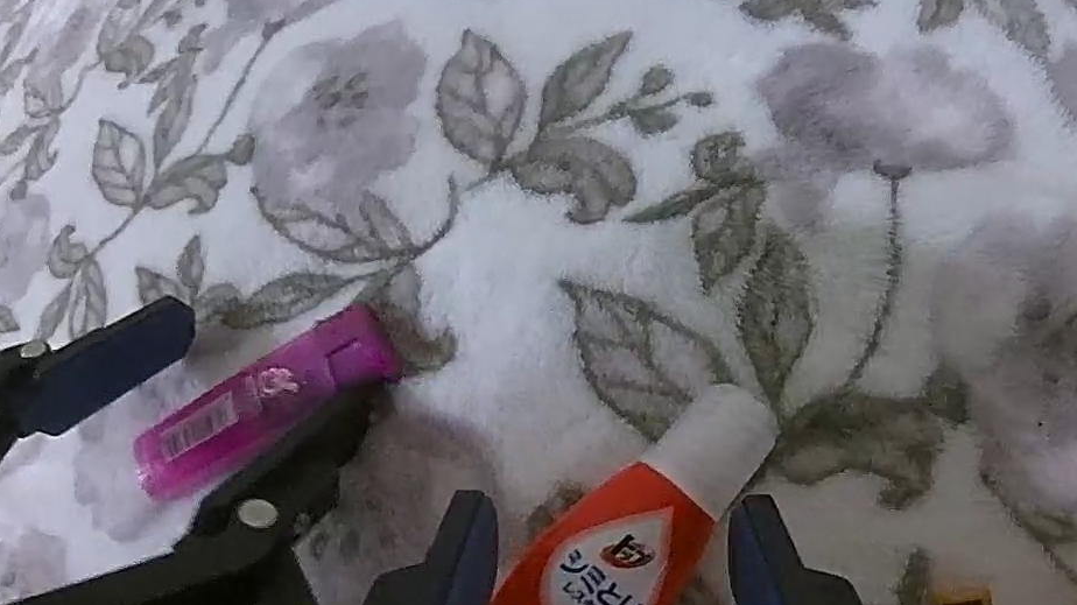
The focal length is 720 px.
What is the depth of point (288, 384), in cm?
16.2
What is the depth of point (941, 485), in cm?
13.8
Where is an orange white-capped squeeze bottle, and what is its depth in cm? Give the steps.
Position in the image: (607, 571)
Edge pixels: (582, 499), (679, 597)
Apparent size = sqrt((679 - 582)**2 + (597 - 499)**2) = 138 px
Physical size ~ 2.6 cm
Distance = focal length * physical size / apparent size = 720 * 2.6 / 138 = 13.6 cm
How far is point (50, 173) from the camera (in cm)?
22.7
